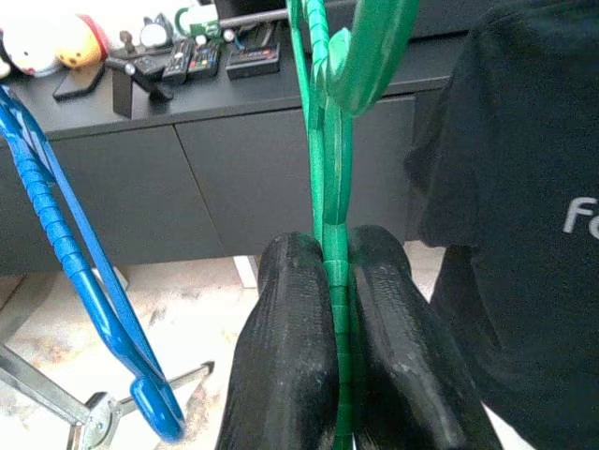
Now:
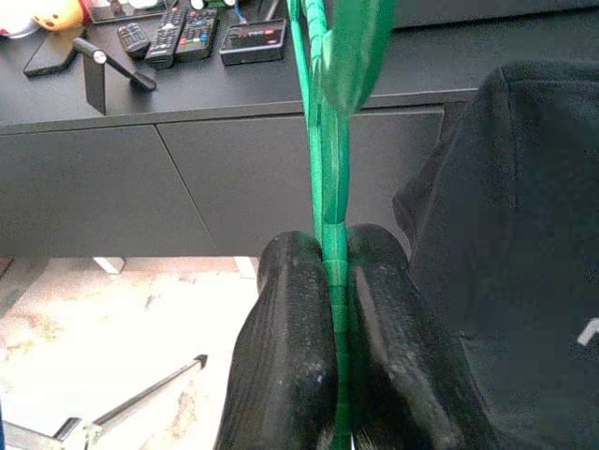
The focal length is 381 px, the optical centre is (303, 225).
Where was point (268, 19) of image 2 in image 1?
[263, 44]
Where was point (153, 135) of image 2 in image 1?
[171, 135]
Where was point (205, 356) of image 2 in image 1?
[212, 362]
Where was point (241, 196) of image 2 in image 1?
[246, 190]
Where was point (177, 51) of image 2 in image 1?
[189, 70]
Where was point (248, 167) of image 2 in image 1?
[253, 160]
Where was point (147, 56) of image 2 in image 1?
[164, 75]
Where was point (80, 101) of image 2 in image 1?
[107, 111]
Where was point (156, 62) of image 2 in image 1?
[171, 80]
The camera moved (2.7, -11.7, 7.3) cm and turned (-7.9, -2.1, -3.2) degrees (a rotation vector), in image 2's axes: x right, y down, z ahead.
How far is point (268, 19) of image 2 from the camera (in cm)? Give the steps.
Same point in image 1: (263, 44)
Lens distortion: small
With the camera's turn undone = (263, 44) rotated by (7.9, 2.1, 3.2) degrees = (287, -26)
Parallax in y = -26 - 19 = -45 px
Pixels from centre = -26 - 225 = -251 px
Depth = (focal length * move down - pixels from centre * move ahead) / parallax = (381 * (-11.7) - (-251) * 7.3) / (-45) = (-4457.7 - (-1832.3)) / (-45) = -2625.4 / (-45) = 58.3 cm
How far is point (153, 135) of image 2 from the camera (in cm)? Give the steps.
Same point in image 1: (171, 135)
Lens distortion: small
With the camera's turn undone = (171, 135) rotated by (7.9, 2.1, 3.2) degrees = (188, 72)
Parallax in y = 72 - 135 = -63 px
Pixels from centre = 72 - 225 = -153 px
Depth = (focal length * move down - pixels from centre * move ahead) / parallax = (381 * (-11.7) - (-153) * 7.3) / (-63) = (-4457.7 - (-1116.9)) / (-63) = -3340.8 / (-63) = 53.0 cm
